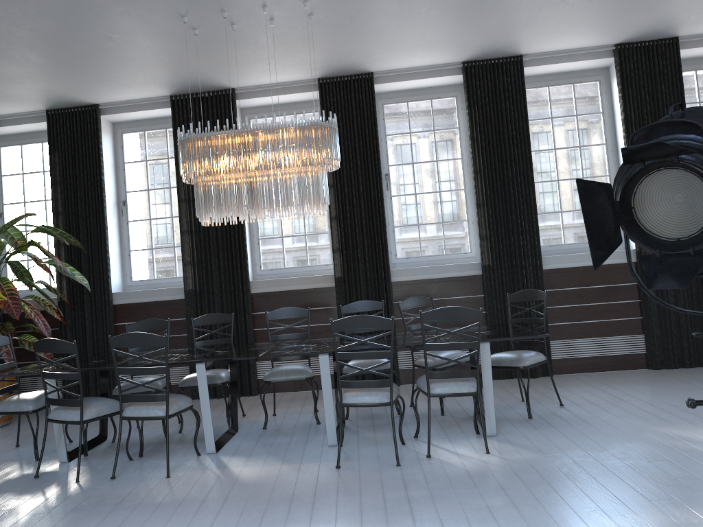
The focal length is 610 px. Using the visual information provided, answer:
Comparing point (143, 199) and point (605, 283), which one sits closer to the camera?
point (605, 283)

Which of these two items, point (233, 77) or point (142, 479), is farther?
point (233, 77)

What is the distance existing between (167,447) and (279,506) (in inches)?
42.6

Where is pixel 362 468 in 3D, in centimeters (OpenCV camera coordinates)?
(7, 143, 380)

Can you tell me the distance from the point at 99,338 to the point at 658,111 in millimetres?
6327

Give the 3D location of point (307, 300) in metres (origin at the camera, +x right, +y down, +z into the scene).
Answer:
(-0.47, 0.66, 6.49)

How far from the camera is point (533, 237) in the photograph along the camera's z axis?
6.22 meters

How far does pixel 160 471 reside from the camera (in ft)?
13.4

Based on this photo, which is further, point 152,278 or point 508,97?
point 152,278

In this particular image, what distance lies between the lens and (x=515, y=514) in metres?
2.94

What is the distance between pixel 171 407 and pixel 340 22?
10.8ft

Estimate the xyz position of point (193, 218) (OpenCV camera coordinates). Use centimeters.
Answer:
(-170, -22, 658)

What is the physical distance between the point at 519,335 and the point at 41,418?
16.0 ft

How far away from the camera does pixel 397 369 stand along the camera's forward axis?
248 inches

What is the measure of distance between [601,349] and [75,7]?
18.4ft

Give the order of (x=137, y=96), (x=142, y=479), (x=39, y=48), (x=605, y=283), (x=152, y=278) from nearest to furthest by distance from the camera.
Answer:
(x=142, y=479), (x=39, y=48), (x=605, y=283), (x=137, y=96), (x=152, y=278)

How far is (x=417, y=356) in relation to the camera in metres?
6.35

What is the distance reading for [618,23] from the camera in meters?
5.64

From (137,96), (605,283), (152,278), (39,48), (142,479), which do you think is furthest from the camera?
(152,278)

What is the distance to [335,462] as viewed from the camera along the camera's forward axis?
13.0ft

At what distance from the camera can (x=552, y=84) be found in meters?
6.65

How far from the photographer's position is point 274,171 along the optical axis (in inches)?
181

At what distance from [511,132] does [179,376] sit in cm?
438
